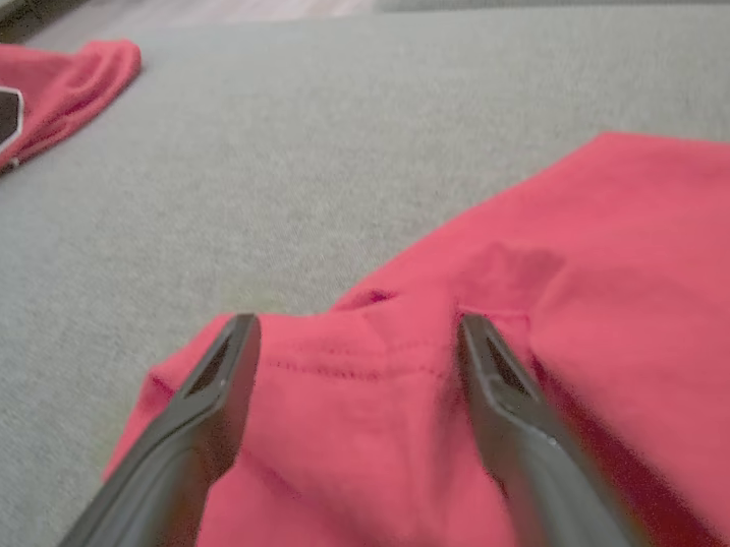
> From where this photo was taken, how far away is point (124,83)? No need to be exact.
Approx. 36 cm.
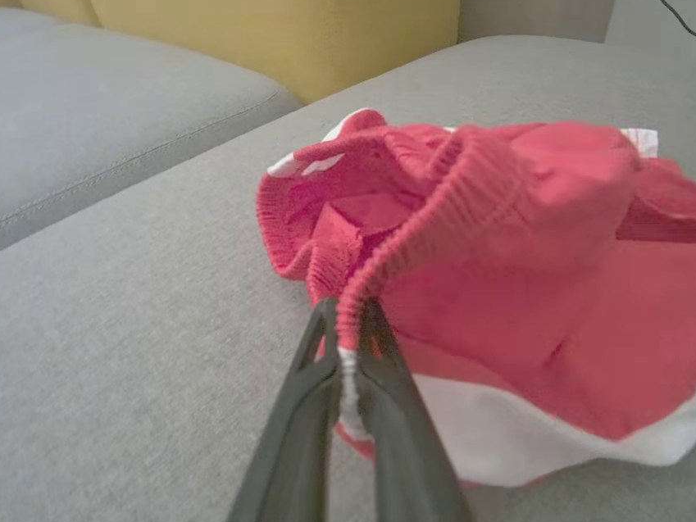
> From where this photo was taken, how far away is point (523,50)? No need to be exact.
Approx. 50 cm.
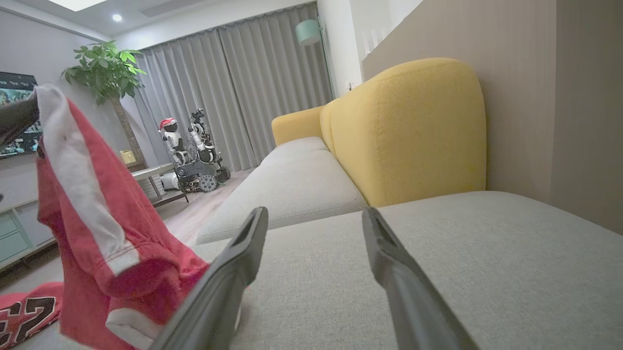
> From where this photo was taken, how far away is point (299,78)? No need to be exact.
Approx. 354 cm.
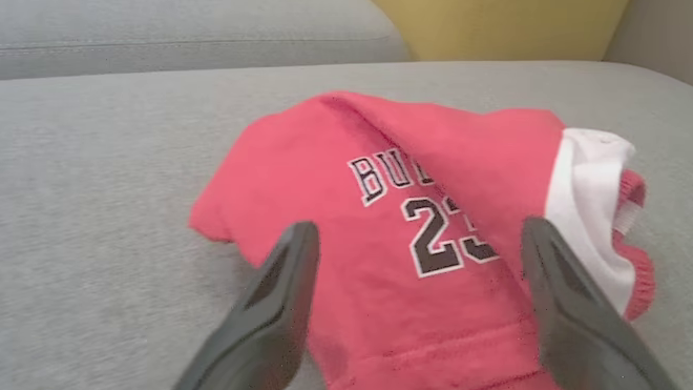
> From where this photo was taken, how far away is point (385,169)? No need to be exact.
Approx. 19 cm.
